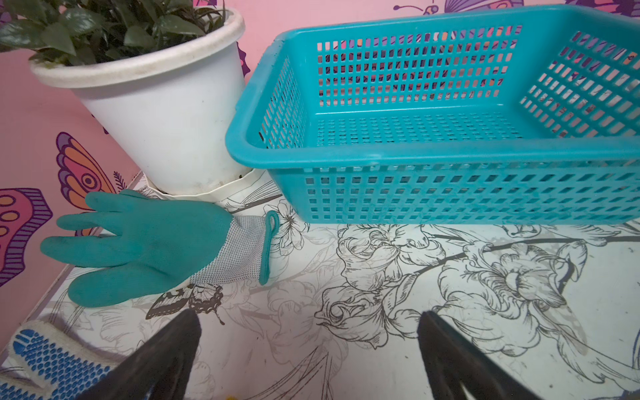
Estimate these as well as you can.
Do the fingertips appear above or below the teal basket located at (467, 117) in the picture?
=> below
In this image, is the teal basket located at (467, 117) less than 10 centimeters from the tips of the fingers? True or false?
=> false
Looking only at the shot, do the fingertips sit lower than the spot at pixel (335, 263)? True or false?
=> true
